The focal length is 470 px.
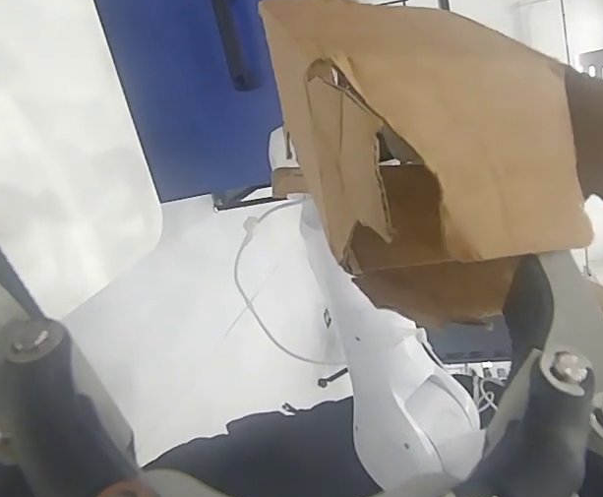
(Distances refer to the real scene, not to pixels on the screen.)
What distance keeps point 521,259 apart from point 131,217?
0.480m

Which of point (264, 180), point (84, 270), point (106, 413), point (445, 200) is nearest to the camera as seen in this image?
point (106, 413)

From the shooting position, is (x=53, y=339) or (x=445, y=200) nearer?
(x=53, y=339)

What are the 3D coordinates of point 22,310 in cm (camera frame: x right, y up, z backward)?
(-5.0, -1.1, -8.5)

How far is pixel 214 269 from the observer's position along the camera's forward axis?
2028mm

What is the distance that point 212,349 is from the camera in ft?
6.317

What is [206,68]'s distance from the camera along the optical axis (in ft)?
2.093

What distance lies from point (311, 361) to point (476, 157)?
287.4cm

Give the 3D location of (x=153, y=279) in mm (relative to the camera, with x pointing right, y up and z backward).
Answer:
(-513, -109, -1649)

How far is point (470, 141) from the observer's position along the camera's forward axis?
11.0 cm

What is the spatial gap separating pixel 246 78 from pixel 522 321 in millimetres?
584

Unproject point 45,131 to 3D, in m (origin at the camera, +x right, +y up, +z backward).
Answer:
(-0.238, 0.108, -0.426)

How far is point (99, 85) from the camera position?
501 mm

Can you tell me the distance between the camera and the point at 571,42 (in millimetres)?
6213

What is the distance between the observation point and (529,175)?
0.371 ft

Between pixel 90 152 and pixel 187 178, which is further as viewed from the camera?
pixel 187 178

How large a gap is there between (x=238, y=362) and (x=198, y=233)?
59.9 cm

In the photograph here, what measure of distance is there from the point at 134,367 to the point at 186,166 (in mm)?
997

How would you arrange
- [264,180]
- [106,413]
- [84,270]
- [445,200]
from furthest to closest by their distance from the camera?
[264,180] > [84,270] > [445,200] > [106,413]

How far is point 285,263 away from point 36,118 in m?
2.397

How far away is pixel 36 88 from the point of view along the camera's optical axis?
1.381ft

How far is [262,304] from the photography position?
2.415 meters
